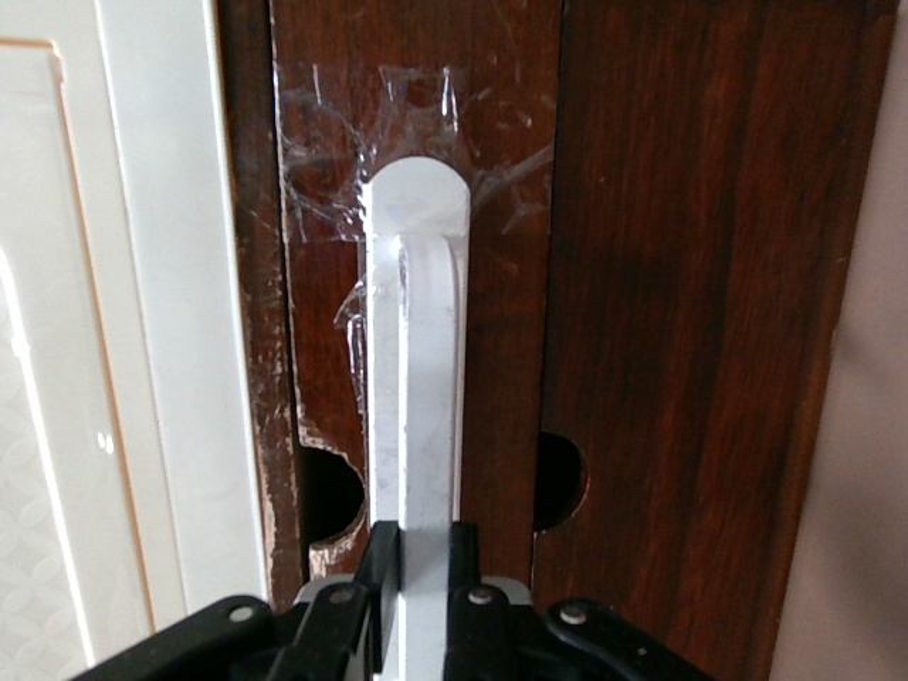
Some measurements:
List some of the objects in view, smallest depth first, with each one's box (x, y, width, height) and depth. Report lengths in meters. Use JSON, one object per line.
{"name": "clear plastic tape", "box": [281, 65, 272, 352], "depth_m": 0.152}
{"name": "white door", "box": [0, 0, 264, 681], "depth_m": 0.179}
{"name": "dark brown wooden cabinet", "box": [220, 0, 677, 680], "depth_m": 0.181}

